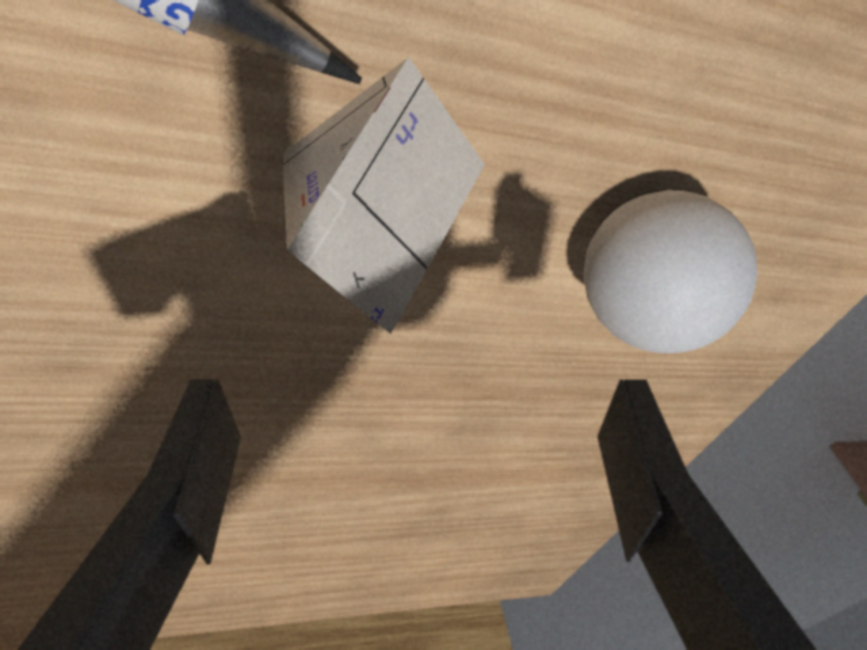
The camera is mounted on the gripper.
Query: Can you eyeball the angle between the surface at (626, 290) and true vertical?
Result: 27°
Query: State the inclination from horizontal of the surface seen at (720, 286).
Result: 35°
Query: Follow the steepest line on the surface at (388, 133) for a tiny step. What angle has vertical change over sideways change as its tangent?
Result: 44°
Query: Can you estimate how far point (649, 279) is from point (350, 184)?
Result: 0.090 metres
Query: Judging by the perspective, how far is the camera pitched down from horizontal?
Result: 42°
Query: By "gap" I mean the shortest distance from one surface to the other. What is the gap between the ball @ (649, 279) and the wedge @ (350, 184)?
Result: 0.044 metres
